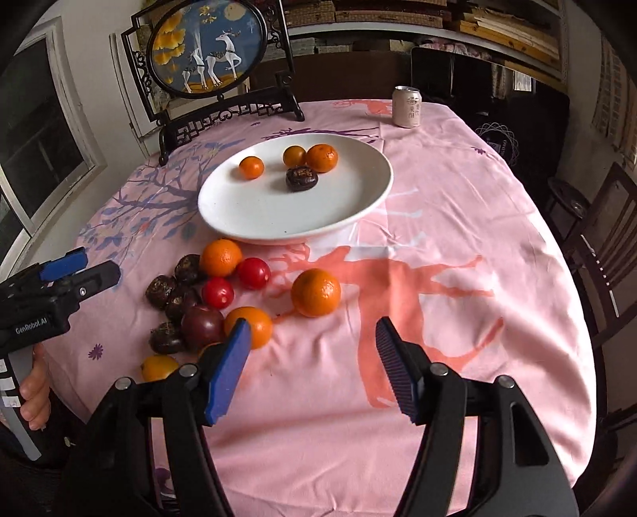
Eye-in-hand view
Can the camera see the red tomatoes right now?
Yes
